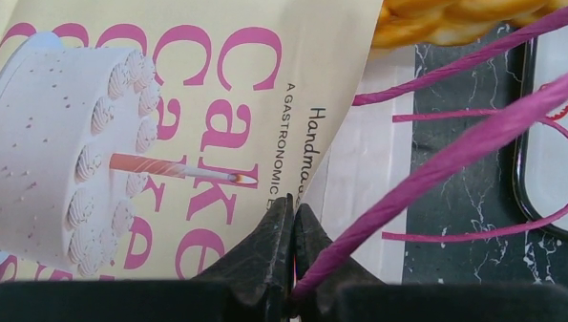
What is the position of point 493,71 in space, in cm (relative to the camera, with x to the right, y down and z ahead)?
(17.1, -7.3, 33.0)

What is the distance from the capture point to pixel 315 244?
4.11 inches

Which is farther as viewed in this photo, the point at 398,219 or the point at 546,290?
the point at 398,219

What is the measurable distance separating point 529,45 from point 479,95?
5.6cm

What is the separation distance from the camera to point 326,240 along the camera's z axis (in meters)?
0.108

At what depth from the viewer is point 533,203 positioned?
1.028ft

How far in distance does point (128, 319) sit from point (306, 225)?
0.286ft

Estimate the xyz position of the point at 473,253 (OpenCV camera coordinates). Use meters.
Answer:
(0.149, 0.073, 0.319)

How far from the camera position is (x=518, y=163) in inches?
12.37

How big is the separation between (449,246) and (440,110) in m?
0.109

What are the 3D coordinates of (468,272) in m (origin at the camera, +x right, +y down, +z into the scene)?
(0.145, 0.088, 0.318)

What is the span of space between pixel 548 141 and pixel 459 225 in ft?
0.318

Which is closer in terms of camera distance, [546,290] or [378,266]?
[546,290]

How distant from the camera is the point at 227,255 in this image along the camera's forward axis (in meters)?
0.097

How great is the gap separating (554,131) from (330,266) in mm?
313

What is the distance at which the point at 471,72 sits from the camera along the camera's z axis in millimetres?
331

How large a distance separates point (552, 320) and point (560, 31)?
377 mm

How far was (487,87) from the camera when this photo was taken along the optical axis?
1.079 ft

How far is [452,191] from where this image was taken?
1.065ft

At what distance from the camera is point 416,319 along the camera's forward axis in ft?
0.107
